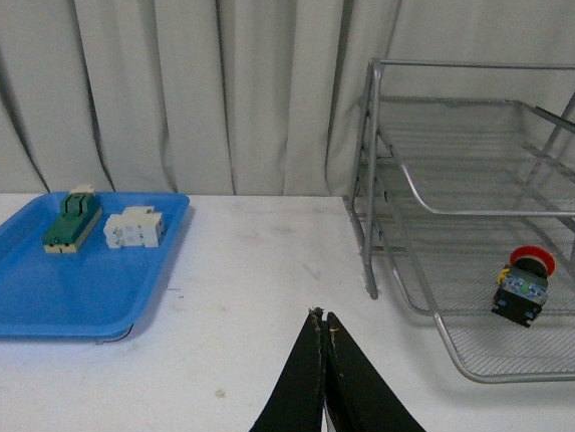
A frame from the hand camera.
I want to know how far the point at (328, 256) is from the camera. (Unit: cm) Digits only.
58.9
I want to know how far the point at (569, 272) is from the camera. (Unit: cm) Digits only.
53.6
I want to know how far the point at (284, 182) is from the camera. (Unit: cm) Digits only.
73.8
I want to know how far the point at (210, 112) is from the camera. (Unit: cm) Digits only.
65.8
